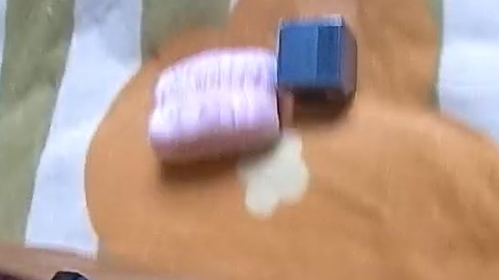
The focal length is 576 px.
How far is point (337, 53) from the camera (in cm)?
31.1
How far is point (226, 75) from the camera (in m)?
0.320
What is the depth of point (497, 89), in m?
0.297
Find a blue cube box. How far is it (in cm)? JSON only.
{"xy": [314, 56], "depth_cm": 31.3}
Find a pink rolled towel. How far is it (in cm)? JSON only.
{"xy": [215, 105], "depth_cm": 31.4}
